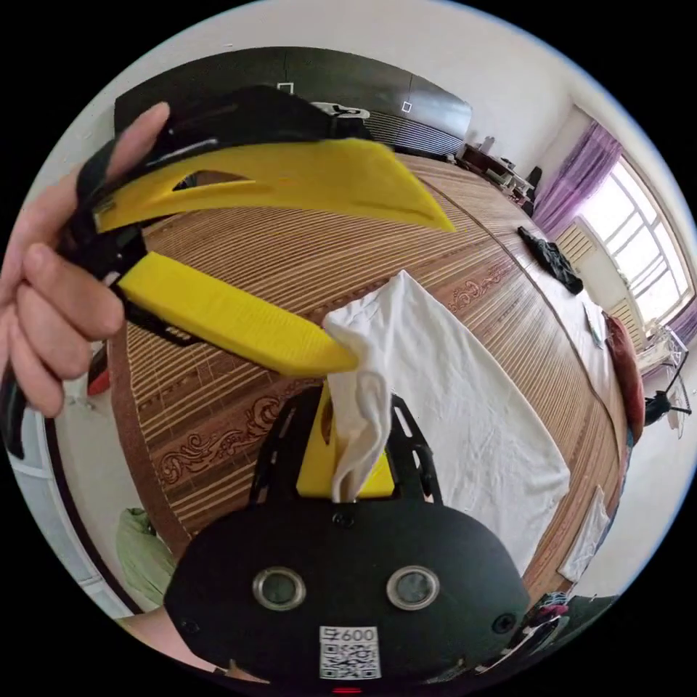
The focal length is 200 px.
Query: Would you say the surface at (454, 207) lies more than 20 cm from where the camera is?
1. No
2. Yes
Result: 2
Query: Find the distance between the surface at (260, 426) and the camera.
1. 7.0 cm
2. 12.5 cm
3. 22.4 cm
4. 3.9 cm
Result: 3
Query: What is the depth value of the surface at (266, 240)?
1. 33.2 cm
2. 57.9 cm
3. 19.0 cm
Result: 1
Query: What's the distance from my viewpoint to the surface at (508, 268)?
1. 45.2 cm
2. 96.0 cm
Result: 1
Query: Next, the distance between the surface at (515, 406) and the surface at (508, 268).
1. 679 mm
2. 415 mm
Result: 2
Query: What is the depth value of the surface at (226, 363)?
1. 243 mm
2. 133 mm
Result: 1
